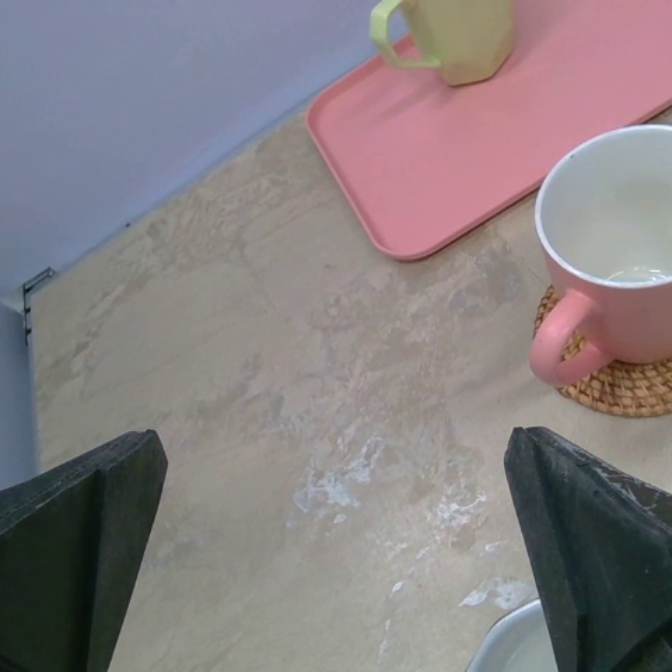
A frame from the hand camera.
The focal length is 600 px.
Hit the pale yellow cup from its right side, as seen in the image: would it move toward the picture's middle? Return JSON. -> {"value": "yes"}
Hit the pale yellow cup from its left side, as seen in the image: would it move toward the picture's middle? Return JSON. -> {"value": "no"}
